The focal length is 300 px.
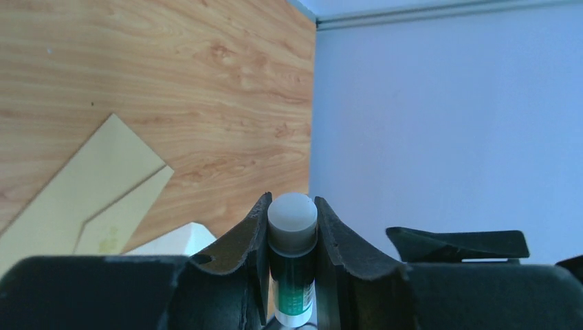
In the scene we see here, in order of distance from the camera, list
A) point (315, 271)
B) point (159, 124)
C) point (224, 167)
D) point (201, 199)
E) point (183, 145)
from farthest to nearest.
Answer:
point (224, 167) > point (201, 199) > point (183, 145) > point (159, 124) > point (315, 271)

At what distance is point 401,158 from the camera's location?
774 millimetres

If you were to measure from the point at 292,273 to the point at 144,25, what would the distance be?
1.176 ft

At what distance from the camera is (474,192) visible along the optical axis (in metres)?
0.709

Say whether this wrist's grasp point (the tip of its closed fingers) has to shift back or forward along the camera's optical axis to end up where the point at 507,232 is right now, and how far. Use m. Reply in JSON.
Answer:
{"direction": "forward", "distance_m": 0.106}

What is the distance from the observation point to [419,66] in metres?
0.732

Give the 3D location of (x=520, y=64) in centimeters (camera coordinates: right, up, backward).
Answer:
(48.9, 22.6, -64.2)

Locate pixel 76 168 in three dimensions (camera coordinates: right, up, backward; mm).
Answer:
(-222, 0, -297)

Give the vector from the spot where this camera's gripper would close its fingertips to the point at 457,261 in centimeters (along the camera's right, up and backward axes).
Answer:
(14.2, -6.5, -10.8)

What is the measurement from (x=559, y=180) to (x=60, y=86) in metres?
0.872

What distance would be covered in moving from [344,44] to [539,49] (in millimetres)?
437

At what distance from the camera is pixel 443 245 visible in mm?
241

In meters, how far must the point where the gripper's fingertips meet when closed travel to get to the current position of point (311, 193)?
0.754

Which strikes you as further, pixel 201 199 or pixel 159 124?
pixel 201 199

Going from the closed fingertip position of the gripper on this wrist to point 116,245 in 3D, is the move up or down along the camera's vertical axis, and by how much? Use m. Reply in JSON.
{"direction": "down", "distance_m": 0.073}

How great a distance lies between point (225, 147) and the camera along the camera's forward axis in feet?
1.632

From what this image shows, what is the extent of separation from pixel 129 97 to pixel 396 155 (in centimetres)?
63.4

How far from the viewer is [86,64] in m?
0.296

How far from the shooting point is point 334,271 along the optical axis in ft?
0.239

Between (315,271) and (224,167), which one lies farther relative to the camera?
(224,167)

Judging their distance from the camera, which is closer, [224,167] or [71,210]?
[71,210]

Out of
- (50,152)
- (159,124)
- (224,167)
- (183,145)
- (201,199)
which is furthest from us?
(224,167)

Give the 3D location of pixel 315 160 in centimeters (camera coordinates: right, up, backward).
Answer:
(5.4, 2.2, -88.2)

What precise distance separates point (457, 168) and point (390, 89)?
25.6 centimetres

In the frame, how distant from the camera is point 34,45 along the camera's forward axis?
0.258m

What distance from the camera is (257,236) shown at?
9.3 cm

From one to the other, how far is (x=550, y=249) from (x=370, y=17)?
0.686 meters
